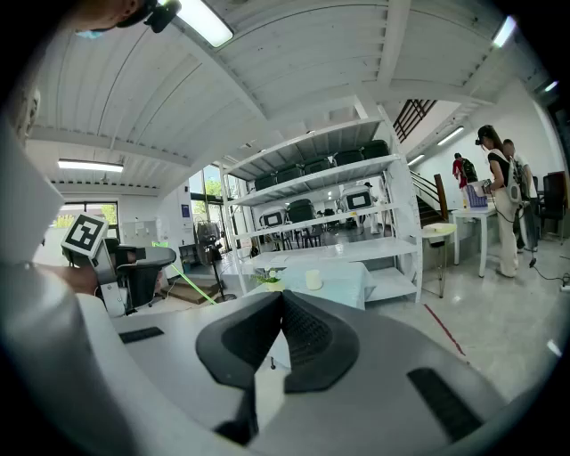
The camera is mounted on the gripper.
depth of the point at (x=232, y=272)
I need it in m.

The camera is 2.698m from the point at (x=232, y=272).

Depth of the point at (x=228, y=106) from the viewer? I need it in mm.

Estimated at 1562mm.

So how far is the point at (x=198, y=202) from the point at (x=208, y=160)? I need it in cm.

Looks like 312.4cm.

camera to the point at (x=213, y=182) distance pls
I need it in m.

Roughly 5.840m from the viewpoint.

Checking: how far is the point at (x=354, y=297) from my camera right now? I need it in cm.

Looks like 52.8cm.

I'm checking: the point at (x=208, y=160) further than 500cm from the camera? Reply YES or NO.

NO.

